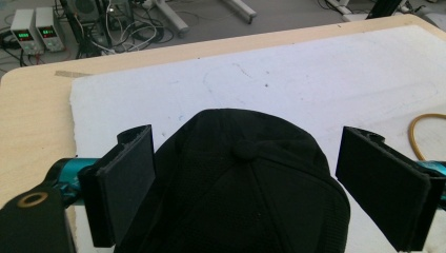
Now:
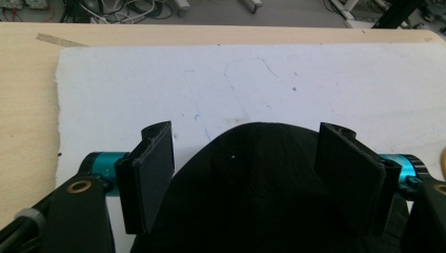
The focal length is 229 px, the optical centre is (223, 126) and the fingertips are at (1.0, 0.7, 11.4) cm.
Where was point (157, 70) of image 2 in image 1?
[147, 85]
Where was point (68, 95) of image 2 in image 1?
[80, 113]
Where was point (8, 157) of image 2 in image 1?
[42, 163]
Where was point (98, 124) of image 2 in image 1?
[103, 131]
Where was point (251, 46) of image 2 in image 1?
[227, 55]
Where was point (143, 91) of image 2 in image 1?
[137, 103]
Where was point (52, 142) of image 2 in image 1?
[71, 149]
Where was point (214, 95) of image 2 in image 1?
[194, 99]
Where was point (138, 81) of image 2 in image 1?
[133, 96]
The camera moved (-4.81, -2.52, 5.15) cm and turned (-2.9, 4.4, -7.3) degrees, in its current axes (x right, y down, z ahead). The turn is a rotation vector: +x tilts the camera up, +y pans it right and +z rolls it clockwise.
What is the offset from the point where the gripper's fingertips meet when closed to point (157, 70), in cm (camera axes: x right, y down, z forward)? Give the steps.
In image 1: (147, 85)
Lens distortion: small
With the camera's turn undone = (147, 85) rotated by (2.9, -4.4, 7.3) degrees = (133, 61)
Disparity in x = 133 − 157 = -24 px
Pixels from centre = 133 − 223 = -90 px
Depth = (focal length × move right − pixels from centre × move ahead) ÷ disparity = (229 × (-4.81) − (-90) × 5.15) ÷ (-24) = (-1101.49 − (-463.5)) ÷ (-24) = -637.99 ÷ (-24) = 26.6 cm
Right of the camera = (x − centre x) × depth ÷ focal length = (157 − 223) × 26.6 ÷ 229 = -7.7 cm
Down from the camera = (y − centre y) × depth ÷ focal length = (70 − 126) × 26.6 ÷ 229 = -6.5 cm
Offset = (right, down, depth) − fingertips = (-7.7, -6.5, 26.6) − (1.0, 0.7, 11.4) = (-8.7, -7.2, 15.2) cm
Between the fingers? no
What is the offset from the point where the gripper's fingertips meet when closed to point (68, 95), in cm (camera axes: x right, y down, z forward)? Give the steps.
In image 1: (80, 113)
Lens distortion: small
With the camera's turn undone = (80, 113) rotated by (2.9, -4.4, 7.3) degrees = (57, 80)
Disparity in y = 80 − 95 = -15 px
Pixels from centre = 80 − 126 = -46 px
Depth = (focal length × move down − pixels from centre × move ahead) ÷ disparity = (229 × (-2.52) − (-46) × 5.15) ÷ (-15) = (-577.08 − (-236.9)) ÷ (-15) = -340.18 ÷ (-15) = 22.7 cm
Right of the camera = (x − centre x) × depth ÷ focal length = (68 − 223) × 22.7 ÷ 229 = -15.4 cm
Down from the camera = (y − centre y) × depth ÷ focal length = (95 − 126) × 22.7 ÷ 229 = -3.1 cm
Offset = (right, down, depth) − fingertips = (-15.4, -3.1, 22.7) − (1.0, 0.7, 11.4) = (-16.4, -3.8, 11.3) cm
Between the fingers? no
